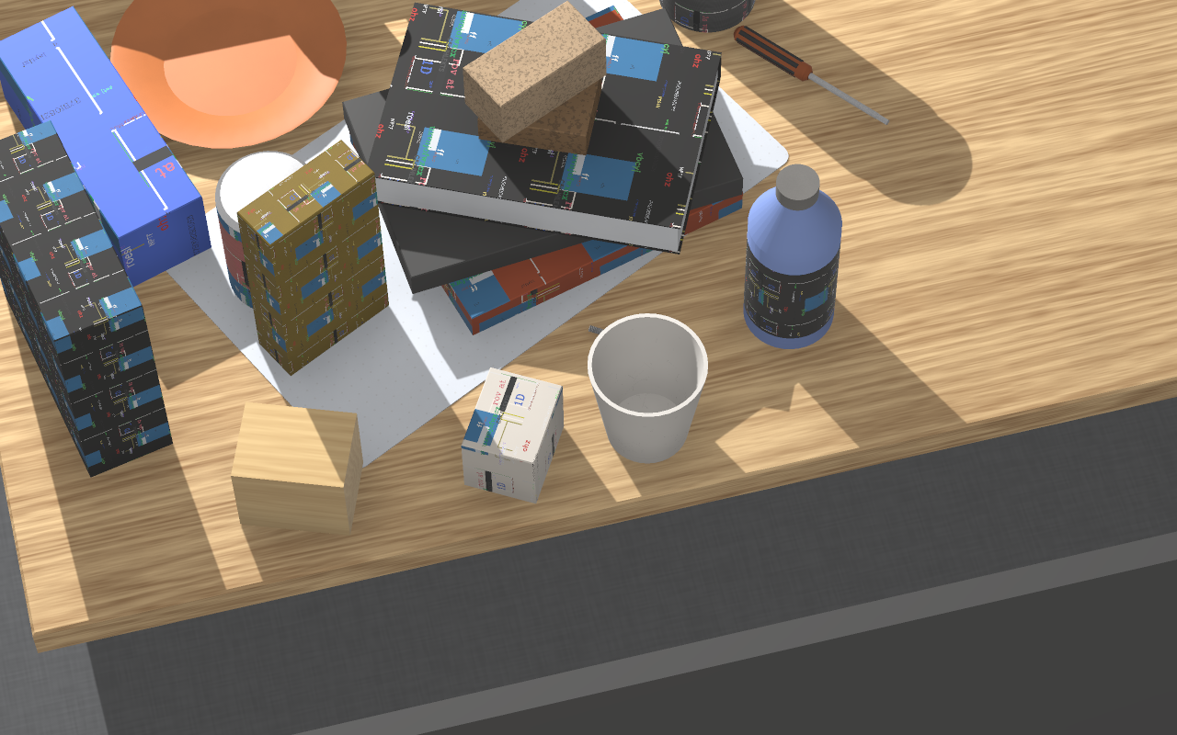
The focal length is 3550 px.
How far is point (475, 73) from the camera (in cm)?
250.8
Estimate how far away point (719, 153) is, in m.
2.598
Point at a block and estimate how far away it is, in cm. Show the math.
Position in the image: (297, 469)
Edges: (234, 462), (360, 475)
Size in the image = √((360 - 234)² + (475 - 462)²) = 127 px
Actual size ≈ 9.2 cm
Depth = focal length · actual size / size in the image = 3550 · 9.2 / 127 = 257.2 cm
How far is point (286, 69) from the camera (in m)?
2.694
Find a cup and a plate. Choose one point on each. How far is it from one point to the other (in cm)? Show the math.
Cup: pixel (647, 384), depth ≈ 253.7 cm
Plate: pixel (229, 65), depth ≈ 269.6 cm
Difference across the image ≈ 39.7 cm
Depth difference = 269.6 - 253.7 = 15.9 cm
Distance = √(difference across the image² + depth difference²) = √(39.7² + 15.9²) = 42.8 cm
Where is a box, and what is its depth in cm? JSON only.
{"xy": [76, 305], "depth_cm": 237.2}
